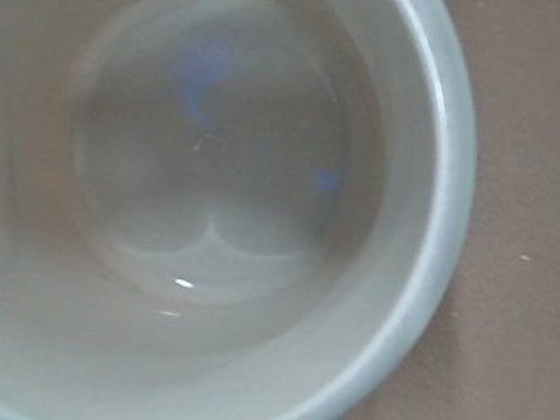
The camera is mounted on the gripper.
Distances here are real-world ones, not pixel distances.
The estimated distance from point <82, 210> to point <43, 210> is 1.6 cm.
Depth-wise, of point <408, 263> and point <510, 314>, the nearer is point <408, 263>.
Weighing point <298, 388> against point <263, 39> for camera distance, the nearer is point <298, 388>.
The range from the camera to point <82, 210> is 17.2 cm.
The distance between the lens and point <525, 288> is 18.4 cm.
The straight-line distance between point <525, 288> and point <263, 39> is 10.1 cm.
